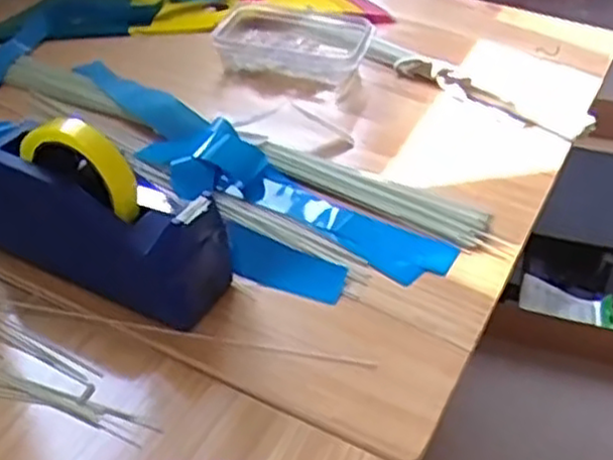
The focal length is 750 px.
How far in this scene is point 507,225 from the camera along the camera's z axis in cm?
68.6

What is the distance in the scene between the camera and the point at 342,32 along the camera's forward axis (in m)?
0.921

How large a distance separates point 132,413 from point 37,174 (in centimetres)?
19.4

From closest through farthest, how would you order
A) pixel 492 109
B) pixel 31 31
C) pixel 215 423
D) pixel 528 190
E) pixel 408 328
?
pixel 215 423, pixel 408 328, pixel 528 190, pixel 492 109, pixel 31 31

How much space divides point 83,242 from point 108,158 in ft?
0.243

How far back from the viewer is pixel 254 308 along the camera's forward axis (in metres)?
0.597

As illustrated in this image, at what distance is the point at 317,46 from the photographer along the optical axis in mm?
916

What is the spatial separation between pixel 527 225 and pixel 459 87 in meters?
0.229

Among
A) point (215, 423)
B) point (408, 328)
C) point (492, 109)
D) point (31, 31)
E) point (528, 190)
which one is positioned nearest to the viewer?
point (215, 423)

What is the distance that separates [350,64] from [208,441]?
18.60 inches

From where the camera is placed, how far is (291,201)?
0.732 m

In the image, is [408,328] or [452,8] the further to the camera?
[452,8]

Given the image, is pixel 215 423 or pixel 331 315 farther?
pixel 331 315

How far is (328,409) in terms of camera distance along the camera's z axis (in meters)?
0.527

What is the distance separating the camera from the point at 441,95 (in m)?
0.878

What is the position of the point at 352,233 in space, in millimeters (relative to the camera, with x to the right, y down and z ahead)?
(41, 3, 670)

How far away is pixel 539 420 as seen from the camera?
3.677 feet

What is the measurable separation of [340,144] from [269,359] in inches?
11.56

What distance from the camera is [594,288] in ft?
4.455

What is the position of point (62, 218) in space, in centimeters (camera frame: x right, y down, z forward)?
(-18.7, -0.9, 56.9)

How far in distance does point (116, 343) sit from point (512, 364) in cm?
77.4

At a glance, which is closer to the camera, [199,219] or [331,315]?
[199,219]

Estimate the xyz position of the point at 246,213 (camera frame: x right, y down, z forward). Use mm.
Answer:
(-54, -15, 676)
